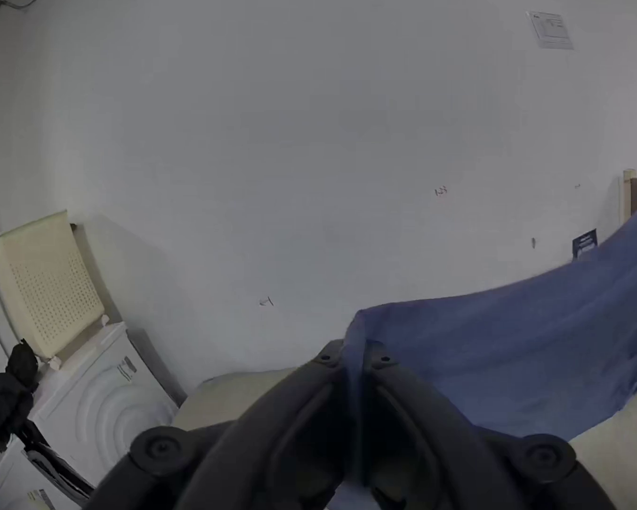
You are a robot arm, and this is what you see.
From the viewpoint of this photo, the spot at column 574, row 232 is 72.7 cm away.
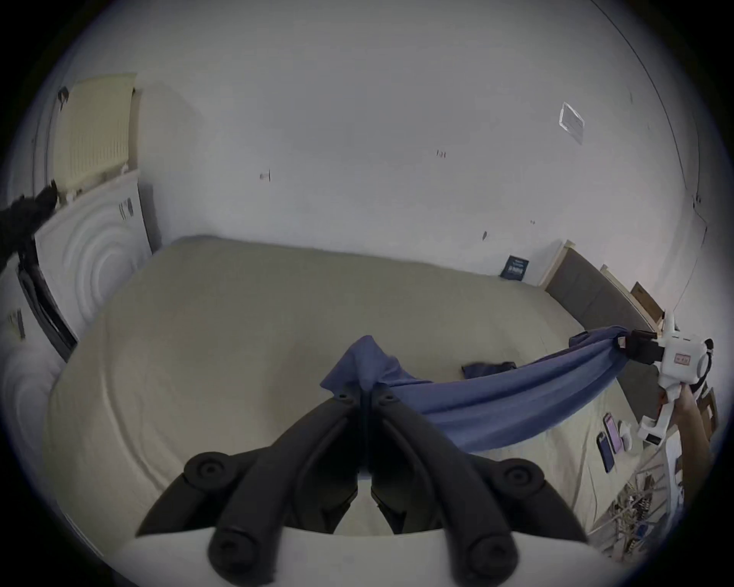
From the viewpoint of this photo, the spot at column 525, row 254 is 99.3 cm away.
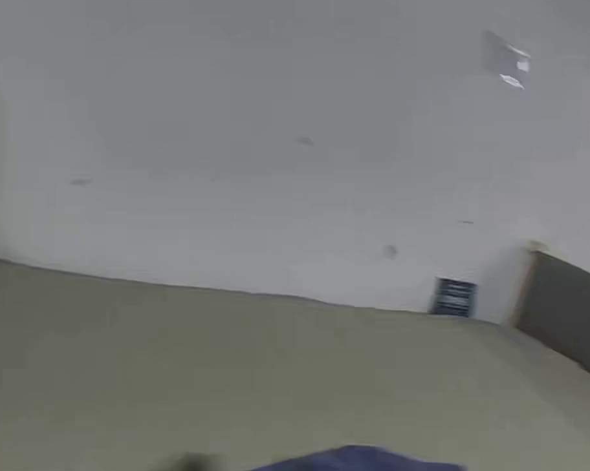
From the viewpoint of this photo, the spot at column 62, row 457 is 31.8 cm away.
